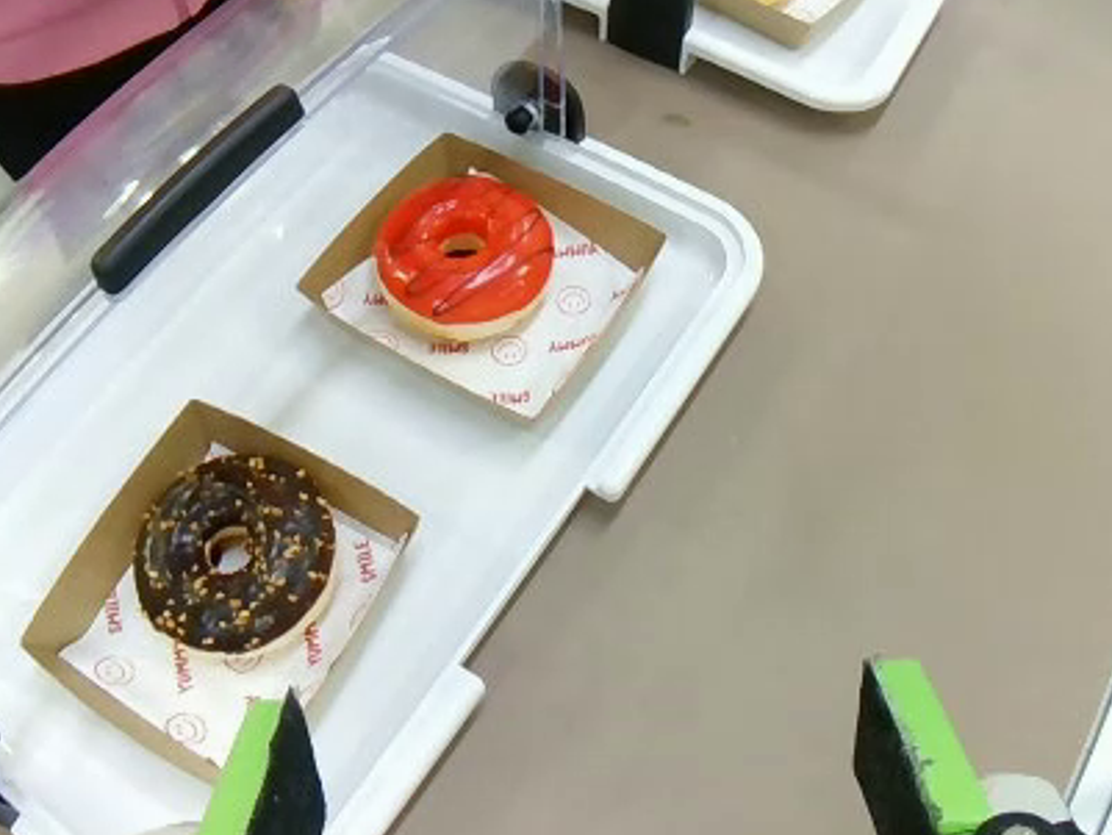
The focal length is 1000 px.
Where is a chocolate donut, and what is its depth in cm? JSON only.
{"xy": [237, 545], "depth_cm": 43.1}
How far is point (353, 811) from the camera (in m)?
0.37
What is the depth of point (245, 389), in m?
0.49
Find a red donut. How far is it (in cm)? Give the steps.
Pixel: (464, 251)
Endpoints: (375, 257), (553, 257)
Apparent size = 553 - 375 = 178 px
True size ~ 8.9 cm
Depth = focal length * true size / apparent size = 1000 * 8.9 / 178 = 50.0 cm
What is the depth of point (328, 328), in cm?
50.8
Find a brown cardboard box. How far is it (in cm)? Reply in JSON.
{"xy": [106, 556], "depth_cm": 42.0}
